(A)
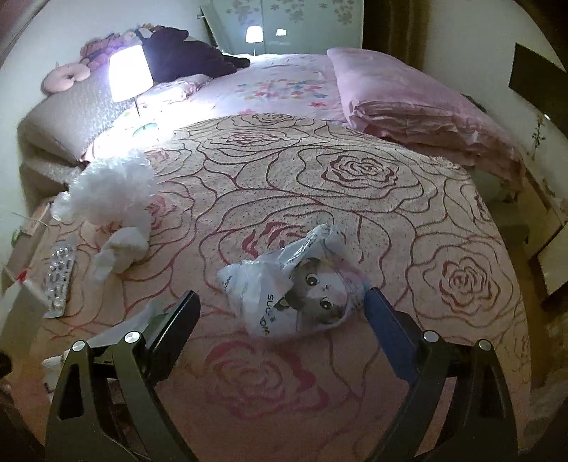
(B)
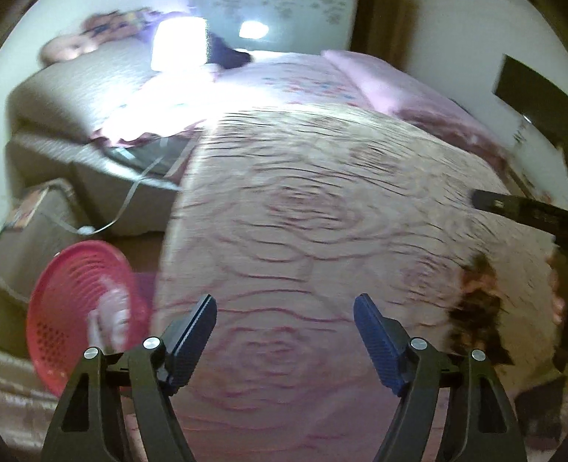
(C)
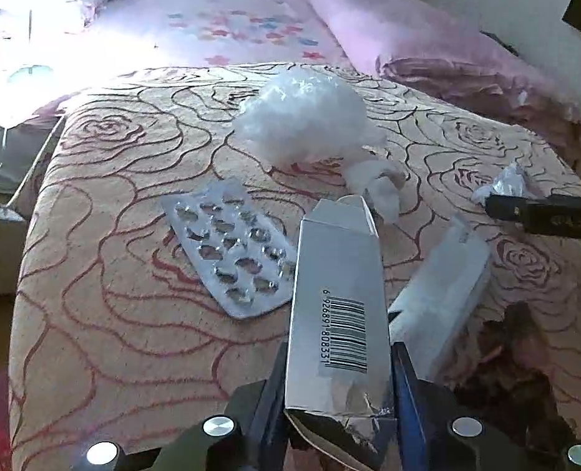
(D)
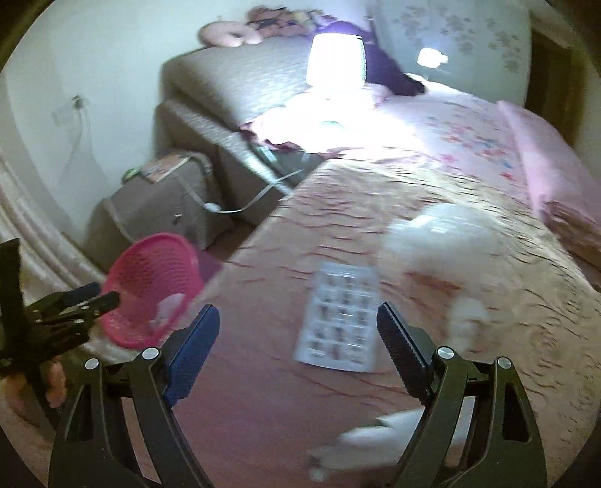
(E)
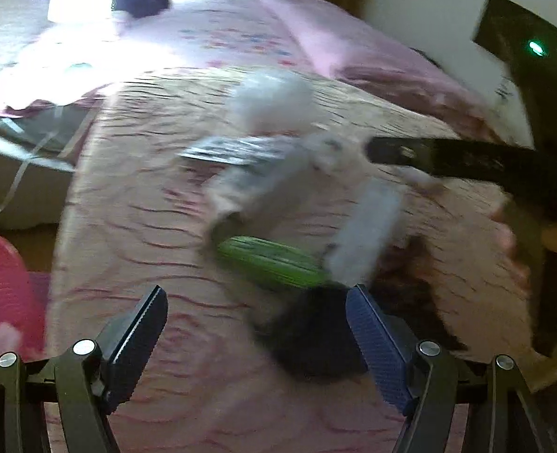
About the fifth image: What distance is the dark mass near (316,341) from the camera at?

17 centimetres.

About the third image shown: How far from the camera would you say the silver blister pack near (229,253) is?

21 centimetres.

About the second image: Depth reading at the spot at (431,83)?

209 centimetres.

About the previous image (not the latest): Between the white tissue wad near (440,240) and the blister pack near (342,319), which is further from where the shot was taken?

The blister pack.

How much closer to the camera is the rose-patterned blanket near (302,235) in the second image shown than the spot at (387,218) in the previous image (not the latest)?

6 centimetres.

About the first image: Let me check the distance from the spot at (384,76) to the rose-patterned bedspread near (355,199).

74 centimetres.

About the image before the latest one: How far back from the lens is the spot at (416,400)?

13 centimetres.

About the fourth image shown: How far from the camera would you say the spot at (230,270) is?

22 centimetres.

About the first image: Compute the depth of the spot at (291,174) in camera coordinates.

20 centimetres.

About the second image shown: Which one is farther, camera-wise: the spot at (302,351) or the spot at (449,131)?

The spot at (449,131).

